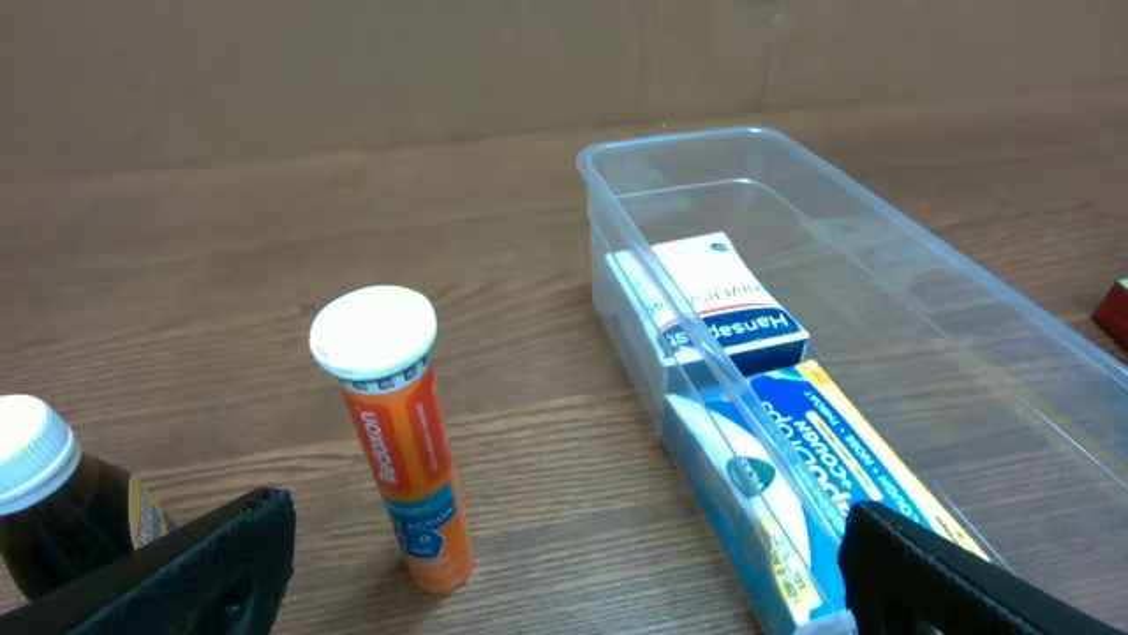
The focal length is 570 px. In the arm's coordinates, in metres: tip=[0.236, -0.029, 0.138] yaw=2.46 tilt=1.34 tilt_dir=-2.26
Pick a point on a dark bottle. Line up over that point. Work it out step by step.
Dark bottle: pixel (80, 512)
Spot straight below the gripper: below the picture
Error right in the picture ≈ -0.144 m
Error up in the picture ≈ 0.041 m
Picture right, in the arm's axes = (cos(yaw), sin(yaw)) = (cos(2.46), sin(2.46)) = (-0.777, 0.630)
Picture up, in the arm's axes = (-sin(yaw), cos(yaw)) = (-0.630, -0.777)
Move = error right × picture right + error up × picture up = -0.144 × (-0.777, 0.630) + 0.041 × (-0.630, -0.777) = (0.086, -0.123) m
Goal = tip + move = (0.236, -0.029) + (0.086, -0.123) = (0.322, -0.152) m
Length of the move = √(0.086² + (-0.123)²) = 0.150 m
Lined up before the move (within 0.02 m)? 0.150 ≥ 0.02, so no
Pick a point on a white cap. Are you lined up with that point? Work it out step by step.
White cap: pixel (41, 452)
Spot straight below the gripper: below the picture
Error right in the picture ≈ -0.148 m
Error up in the picture ≈ 0.047 m
Picture right, in the arm's axes = (cos(yaw), sin(yaw)) = (cos(2.46), sin(2.46)) = (-0.777, 0.630)
Picture up, in the arm's axes = (-sin(yaw), cos(yaw)) = (-0.630, -0.777)
Move = error right × picture right + error up × picture up = -0.148 × (-0.777, 0.630) + 0.047 × (-0.630, -0.777) = (0.085, -0.130) m
Goal = tip + move = (0.236, -0.029) + (0.085, -0.130) = (0.321, -0.159) m
Length of the move = √(0.085² + (-0.130)²) = 0.155 m
Lined up (within 0.02 m)? 0.155 ≥ 0.02, so no
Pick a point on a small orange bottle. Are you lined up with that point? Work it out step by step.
Small orange bottle: pixel (374, 328)
Spot straight below the gripper: below the picture
Error right in the picture ≈ -0.051 m
Error up in the picture ≈ 0.066 m
Picture right, in the arm's axes = (cos(yaw), sin(yaw)) = (cos(2.46), sin(2.46)) = (-0.777, 0.630)
Picture up, in the arm's axes = (-sin(yaw), cos(yaw)) = (-0.630, -0.777)
Move = error right × picture right + error up × picture up = -0.051 × (-0.777, 0.630) + 0.066 × (-0.630, -0.777) = (-0.002, -0.083) m
Goal = tip + move = (0.236, -0.029) + (-0.002, -0.083) = (0.234, -0.112) m
Length of the move = √((-0.002)² + (-0.083)²) = 0.083 m
Lined up (within 0.02 m)? 0.083 ≥ 0.02, so no
